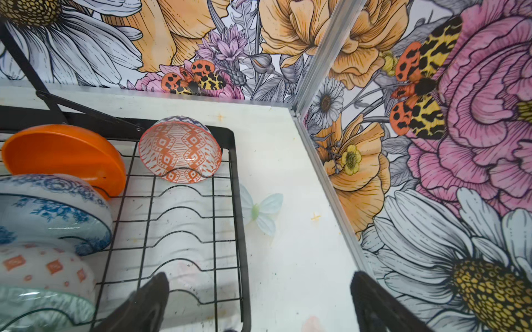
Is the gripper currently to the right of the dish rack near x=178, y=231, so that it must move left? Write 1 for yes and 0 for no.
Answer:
1
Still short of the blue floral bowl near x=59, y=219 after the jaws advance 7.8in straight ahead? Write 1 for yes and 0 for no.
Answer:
0
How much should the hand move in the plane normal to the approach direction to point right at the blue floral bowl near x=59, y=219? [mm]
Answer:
252mm to the left, 64mm down
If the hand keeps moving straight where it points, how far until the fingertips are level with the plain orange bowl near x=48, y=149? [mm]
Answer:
168mm
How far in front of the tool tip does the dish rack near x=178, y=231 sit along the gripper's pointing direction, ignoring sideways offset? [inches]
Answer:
5.8in
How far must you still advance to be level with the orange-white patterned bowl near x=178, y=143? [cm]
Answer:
25.2cm
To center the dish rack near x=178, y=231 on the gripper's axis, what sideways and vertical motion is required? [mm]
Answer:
117mm to the left, 102mm down
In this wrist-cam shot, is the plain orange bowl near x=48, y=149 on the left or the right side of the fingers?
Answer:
left
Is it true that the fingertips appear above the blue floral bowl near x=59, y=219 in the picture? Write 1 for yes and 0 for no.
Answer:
0
